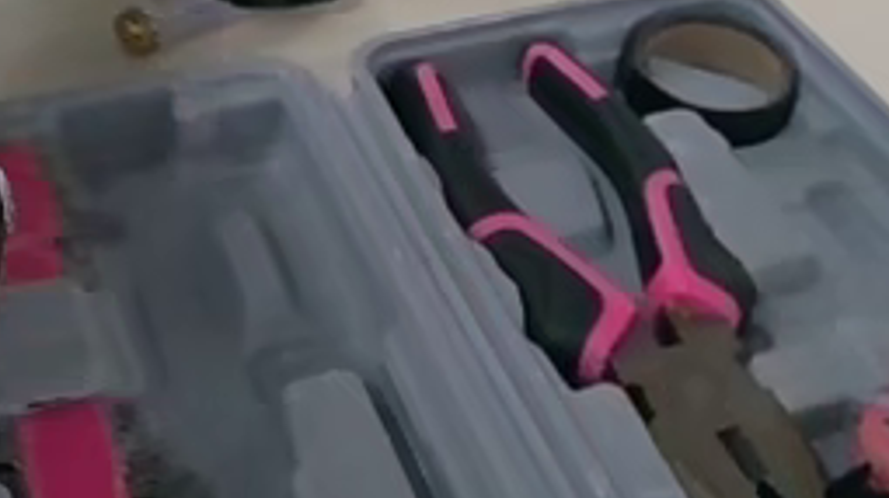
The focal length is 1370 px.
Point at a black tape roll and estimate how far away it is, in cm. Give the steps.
Location: (695, 40)
Opposite edges: (629, 46), (797, 104)
Apparent span = sqrt((797 - 629)^2 + (104 - 46)^2) = 178 px
Physical span: about 4.2 cm
Depth = focal length * physical span / apparent span = 1370 * 4.2 / 178 = 32.3 cm
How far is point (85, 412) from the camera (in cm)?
24.9
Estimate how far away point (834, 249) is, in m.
0.294
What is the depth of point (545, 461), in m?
0.244
